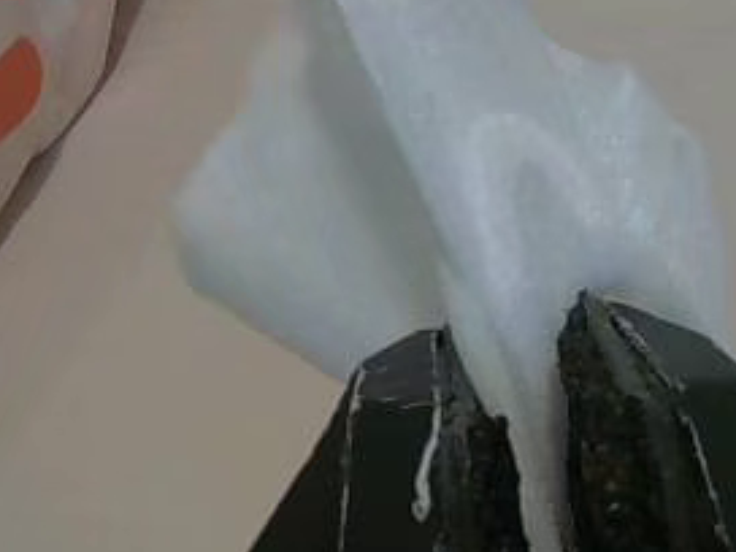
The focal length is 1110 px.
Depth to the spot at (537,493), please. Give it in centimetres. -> 8.4
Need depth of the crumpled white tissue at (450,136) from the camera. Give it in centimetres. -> 10.3
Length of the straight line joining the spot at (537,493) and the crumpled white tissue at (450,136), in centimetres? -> 3.6
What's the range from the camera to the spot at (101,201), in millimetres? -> 371
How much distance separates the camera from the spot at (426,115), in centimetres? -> 10.4
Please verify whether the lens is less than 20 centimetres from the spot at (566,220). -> Yes.
